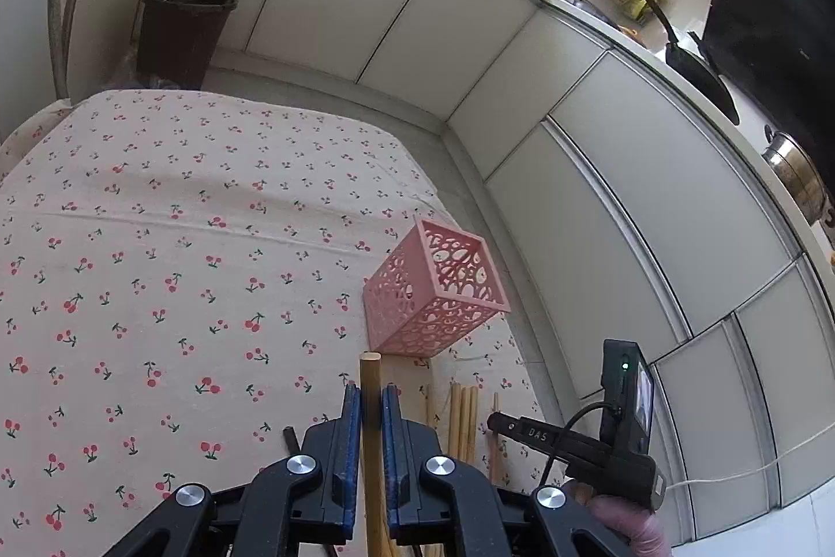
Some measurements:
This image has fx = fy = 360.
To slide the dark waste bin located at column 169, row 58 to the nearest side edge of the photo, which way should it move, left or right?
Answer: Left.
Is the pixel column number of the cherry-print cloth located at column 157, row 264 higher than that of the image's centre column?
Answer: No.
